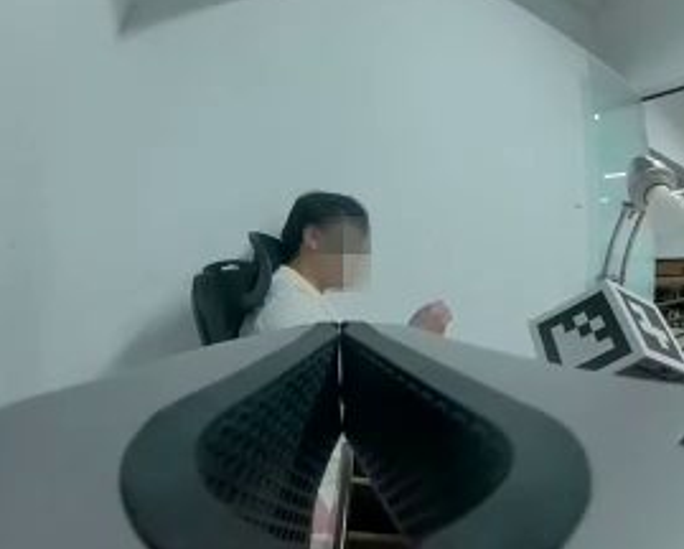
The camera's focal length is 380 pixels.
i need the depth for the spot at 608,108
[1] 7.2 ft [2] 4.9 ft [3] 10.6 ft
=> 1
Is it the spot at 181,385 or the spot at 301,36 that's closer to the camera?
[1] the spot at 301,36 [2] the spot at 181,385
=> 2
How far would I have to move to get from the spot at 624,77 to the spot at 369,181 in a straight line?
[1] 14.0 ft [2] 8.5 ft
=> 2
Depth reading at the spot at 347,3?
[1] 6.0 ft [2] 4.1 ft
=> 2
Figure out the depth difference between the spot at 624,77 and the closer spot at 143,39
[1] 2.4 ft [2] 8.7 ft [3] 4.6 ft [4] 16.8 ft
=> 3
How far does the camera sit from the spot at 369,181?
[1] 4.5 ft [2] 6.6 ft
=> 1
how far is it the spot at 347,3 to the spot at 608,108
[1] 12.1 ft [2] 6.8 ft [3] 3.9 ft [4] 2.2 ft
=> 2
